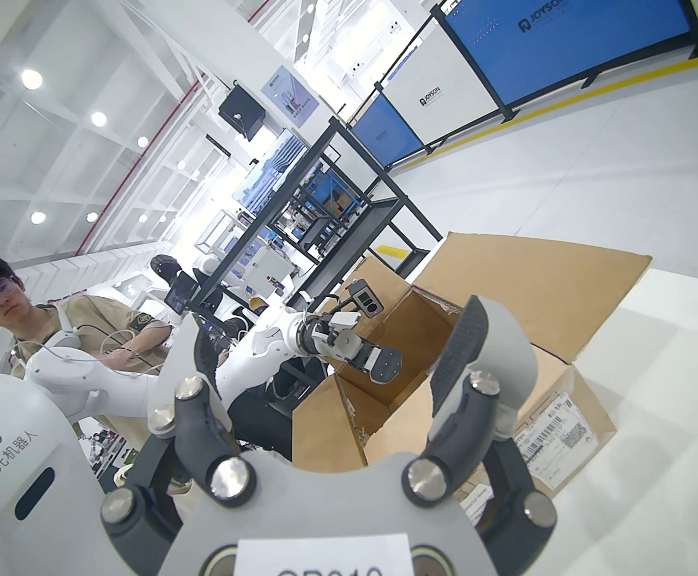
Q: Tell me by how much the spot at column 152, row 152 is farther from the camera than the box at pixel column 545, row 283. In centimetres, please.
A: Roughly 419.5 centimeters.
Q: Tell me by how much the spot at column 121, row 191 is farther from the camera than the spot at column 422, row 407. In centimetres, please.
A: Roughly 422.2 centimeters.
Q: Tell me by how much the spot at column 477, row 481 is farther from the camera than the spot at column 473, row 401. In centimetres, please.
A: Roughly 17.9 centimeters.
